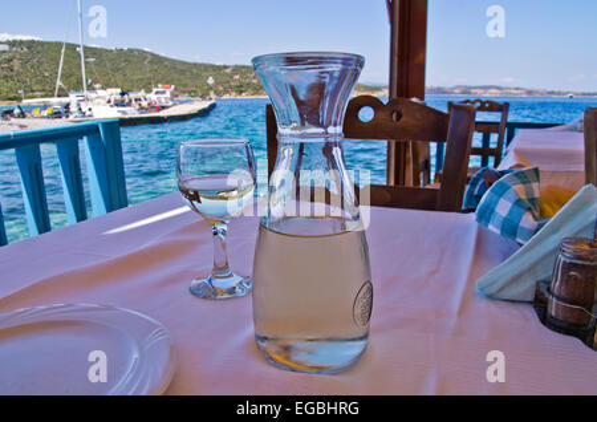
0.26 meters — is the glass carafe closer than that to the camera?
no
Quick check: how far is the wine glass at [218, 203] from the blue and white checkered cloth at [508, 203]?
0.320 meters
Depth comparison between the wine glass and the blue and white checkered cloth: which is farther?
the blue and white checkered cloth
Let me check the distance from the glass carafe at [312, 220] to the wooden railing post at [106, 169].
1.467 meters
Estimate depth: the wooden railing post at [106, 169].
1.771 meters
